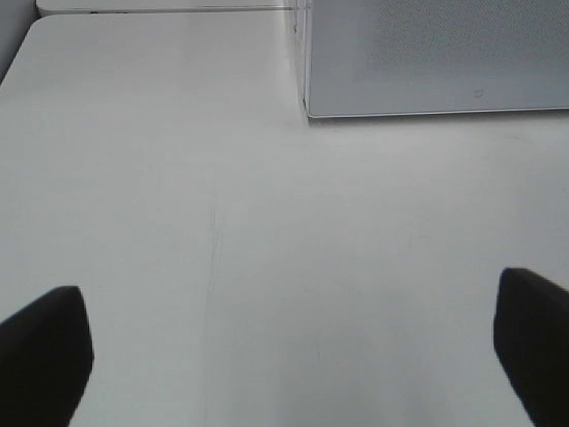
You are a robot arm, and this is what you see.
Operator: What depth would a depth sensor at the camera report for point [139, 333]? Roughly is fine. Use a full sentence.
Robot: Point [139, 333] has a depth from the camera of 16in.
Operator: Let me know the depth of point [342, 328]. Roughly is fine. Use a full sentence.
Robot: The picture puts point [342, 328] at a depth of 15in.
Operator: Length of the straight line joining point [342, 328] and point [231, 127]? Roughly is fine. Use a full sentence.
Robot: The distance of point [342, 328] from point [231, 127] is about 10in.
